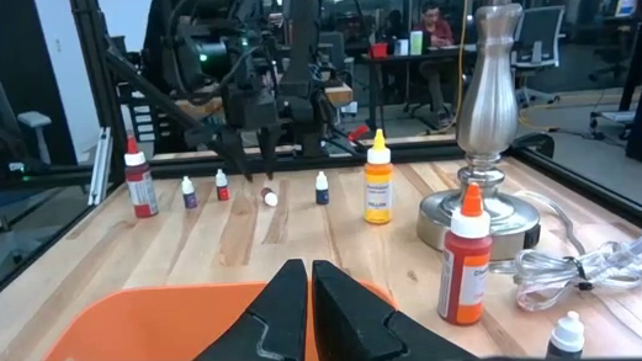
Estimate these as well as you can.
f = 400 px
In order to align with the tray at (162, 320), should the arm translate left or right? Format: JSON
Answer: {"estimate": "left"}
For alignment with the tray at (162, 320), how much vertical motion in the tool frame does the gripper need in cm? Format: JSON Use signs: + is down.
Answer: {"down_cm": 11}
Forward gap along the tool axis between gripper tips and the tray at (162, 320) in cm? Format: JSON
Answer: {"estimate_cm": 14}
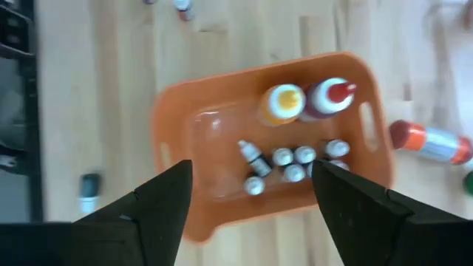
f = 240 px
In order to align with the orange tray at (222, 125), should the arm translate left or right? Format: JSON
Answer: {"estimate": "left"}
Forward gap along the tool axis between gripper tips and the red-capped bottle at (329, 100) in cm? Format: JSON
Answer: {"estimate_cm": 9}
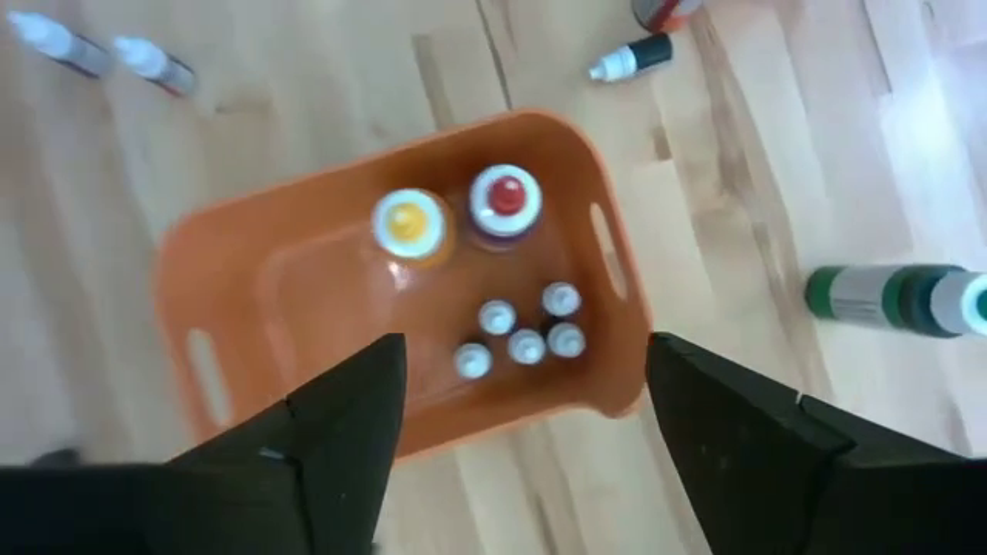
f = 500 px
In order to align with the tray at (278, 293), should the arm translate left or right? Format: JSON
Answer: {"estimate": "left"}
Forward gap along the tool axis between gripper tips and the yellow-capped bottle at (407, 221) in cm? Format: JSON
Answer: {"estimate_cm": 9}
